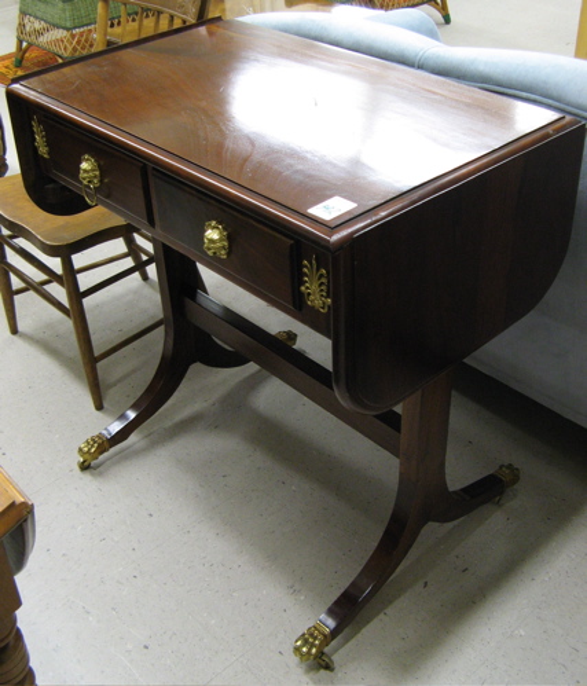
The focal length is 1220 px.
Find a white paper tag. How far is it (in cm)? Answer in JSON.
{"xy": [331, 208], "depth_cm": 157.3}
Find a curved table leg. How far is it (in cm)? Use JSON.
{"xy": [407, 510], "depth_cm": 201.5}
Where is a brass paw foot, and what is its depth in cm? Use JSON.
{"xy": [315, 646], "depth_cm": 190.7}
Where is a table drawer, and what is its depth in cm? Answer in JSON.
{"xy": [226, 239], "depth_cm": 172.0}
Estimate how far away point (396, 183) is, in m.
1.612
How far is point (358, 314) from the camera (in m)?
1.587
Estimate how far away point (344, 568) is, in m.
2.092
